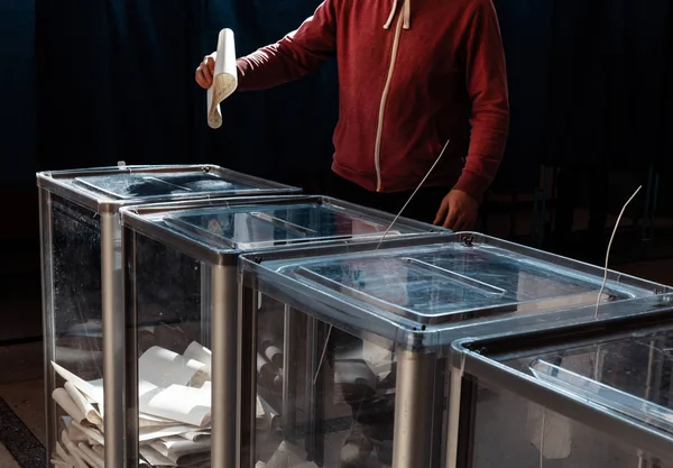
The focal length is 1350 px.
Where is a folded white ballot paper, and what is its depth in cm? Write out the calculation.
Pixel: (222, 78)
Edges: (213, 127), (230, 29)
Size in the image = sqrt((230 - 213)^2 + (127 - 29)^2) = 99 px
Physical size: about 27.4 cm
Depth = focal length * physical size / size in the image = 1350 * 27.4 / 99 = 373.6 cm
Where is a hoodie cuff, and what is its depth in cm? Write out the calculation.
Pixel: (472, 185)
Edges: (458, 180), (486, 190)
Size in the image = sqrt((486 - 458)^2 + (190 - 180)^2) = 30 px
Physical size: about 8.7 cm
Depth = focal length * physical size / size in the image = 1350 * 8.7 / 30 = 391.5 cm
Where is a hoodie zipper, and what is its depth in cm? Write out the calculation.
Pixel: (383, 107)
Edges: (376, 190), (400, 12)
Size in the image = sqrt((400 - 376)^2 + (190 - 12)^2) = 180 px
Physical size: about 55.3 cm
Depth = focal length * physical size / size in the image = 1350 * 55.3 / 180 = 414.8 cm
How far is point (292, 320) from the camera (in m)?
2.90
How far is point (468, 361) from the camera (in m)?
2.53
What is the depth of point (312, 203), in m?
3.67
